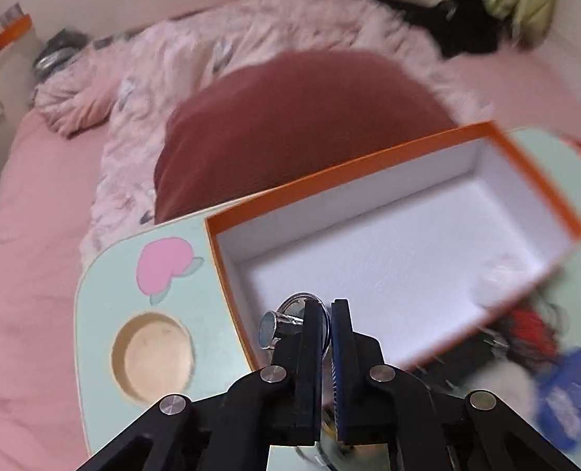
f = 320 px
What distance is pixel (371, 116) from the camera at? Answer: About 31 cm.
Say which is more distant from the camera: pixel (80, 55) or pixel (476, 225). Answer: Pixel (80, 55).
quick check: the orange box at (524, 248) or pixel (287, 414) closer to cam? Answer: Pixel (287, 414).
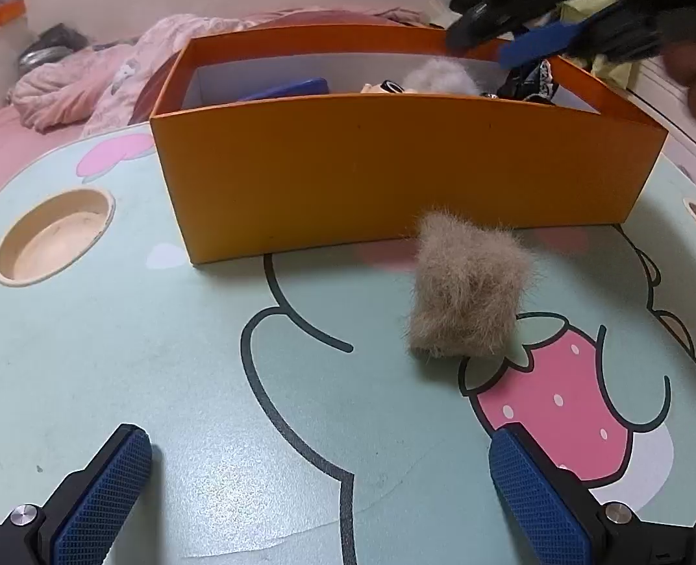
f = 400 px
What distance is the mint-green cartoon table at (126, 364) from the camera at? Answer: About 13 cm.
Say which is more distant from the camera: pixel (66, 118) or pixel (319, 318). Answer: Pixel (66, 118).
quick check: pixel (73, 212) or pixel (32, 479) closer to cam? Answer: Pixel (32, 479).
